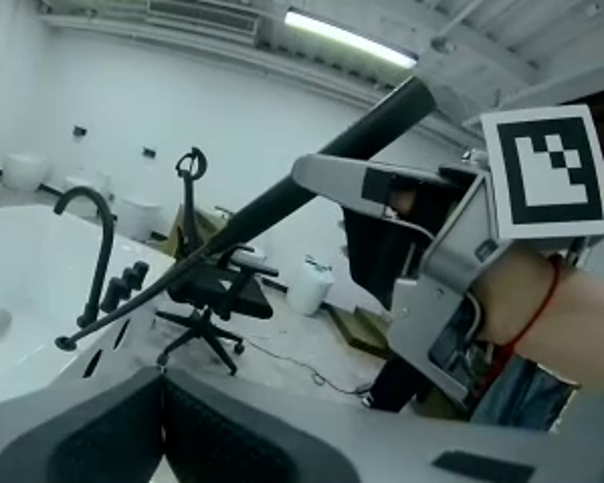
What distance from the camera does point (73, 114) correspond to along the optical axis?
10.264 feet

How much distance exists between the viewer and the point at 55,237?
3.526 ft

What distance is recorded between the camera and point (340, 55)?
11.229 ft

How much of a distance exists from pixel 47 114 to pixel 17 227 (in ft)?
11.90

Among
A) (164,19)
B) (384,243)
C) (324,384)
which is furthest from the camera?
(164,19)

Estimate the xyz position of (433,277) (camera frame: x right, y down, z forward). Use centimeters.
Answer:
(7.2, 2.0, 17.7)

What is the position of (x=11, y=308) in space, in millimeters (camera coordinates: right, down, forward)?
(-1182, 327, 879)

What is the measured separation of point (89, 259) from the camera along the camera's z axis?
111.7 cm

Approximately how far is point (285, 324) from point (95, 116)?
139.29 inches

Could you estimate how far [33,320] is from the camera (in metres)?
0.93

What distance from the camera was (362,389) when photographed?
7.523 ft

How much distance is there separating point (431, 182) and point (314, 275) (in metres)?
3.39

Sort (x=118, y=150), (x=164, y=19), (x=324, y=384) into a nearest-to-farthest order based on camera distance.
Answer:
(x=324, y=384) < (x=164, y=19) < (x=118, y=150)

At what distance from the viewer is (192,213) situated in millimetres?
1446

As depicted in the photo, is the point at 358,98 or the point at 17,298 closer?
the point at 17,298

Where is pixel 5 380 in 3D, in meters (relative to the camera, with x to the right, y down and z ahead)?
(-0.435, 0.245, 0.304)

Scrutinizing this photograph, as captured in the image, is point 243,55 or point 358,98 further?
point 358,98

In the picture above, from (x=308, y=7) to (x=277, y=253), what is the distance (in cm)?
275.2

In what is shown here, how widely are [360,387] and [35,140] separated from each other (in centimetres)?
491.9

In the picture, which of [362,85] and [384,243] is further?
[362,85]

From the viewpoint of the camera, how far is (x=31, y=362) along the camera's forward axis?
14.37 inches

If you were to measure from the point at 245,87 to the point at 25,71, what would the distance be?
316.4 centimetres

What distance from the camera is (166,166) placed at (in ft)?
11.49
